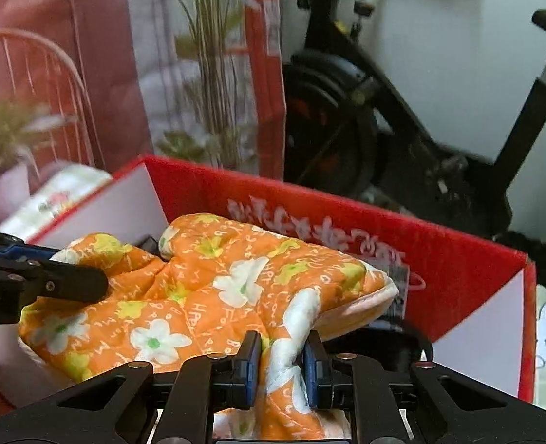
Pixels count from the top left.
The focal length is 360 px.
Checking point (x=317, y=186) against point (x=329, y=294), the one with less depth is point (x=329, y=294).
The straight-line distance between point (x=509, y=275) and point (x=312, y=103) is 0.89 m.
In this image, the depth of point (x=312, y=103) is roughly 0.99 m.
